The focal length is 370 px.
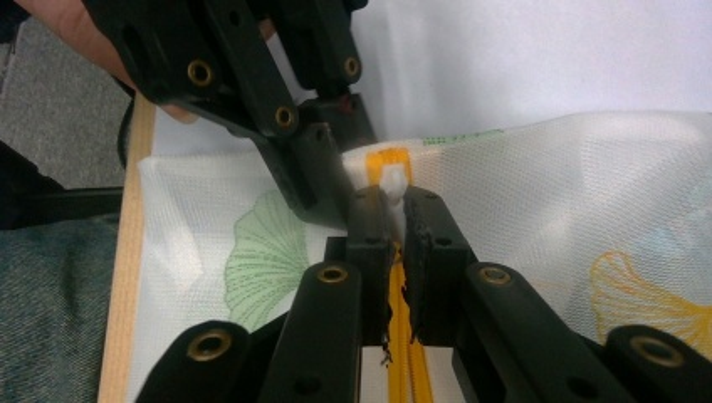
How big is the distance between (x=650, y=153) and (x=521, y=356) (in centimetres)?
12.6

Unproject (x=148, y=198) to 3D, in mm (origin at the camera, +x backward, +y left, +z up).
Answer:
(-134, 76, 1)

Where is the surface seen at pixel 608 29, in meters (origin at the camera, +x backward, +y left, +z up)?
(-0.172, -0.120, 0.081)

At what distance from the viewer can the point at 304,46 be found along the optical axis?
123 mm

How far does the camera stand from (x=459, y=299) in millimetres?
72

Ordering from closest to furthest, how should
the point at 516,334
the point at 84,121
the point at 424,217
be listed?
the point at 516,334 < the point at 424,217 < the point at 84,121

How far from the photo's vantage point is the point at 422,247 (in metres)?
0.073

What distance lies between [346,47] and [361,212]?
2.61 inches

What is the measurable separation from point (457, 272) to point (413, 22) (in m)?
0.140

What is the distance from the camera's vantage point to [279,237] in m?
0.132

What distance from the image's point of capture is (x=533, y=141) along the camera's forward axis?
134 mm

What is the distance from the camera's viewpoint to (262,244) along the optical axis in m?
0.132

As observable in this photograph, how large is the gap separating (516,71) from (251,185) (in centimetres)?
12.6

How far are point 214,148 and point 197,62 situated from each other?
6.2cm

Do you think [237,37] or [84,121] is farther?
[84,121]

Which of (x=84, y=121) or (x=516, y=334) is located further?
(x=84, y=121)

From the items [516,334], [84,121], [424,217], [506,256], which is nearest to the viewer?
[516,334]

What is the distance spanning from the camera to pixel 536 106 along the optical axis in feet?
0.514

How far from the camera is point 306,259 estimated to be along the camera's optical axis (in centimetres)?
13.0

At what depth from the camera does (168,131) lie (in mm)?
146

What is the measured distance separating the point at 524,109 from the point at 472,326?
120mm

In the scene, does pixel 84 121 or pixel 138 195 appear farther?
pixel 84 121

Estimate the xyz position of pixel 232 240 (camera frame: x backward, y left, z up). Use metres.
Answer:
(-0.133, 0.045, -0.015)
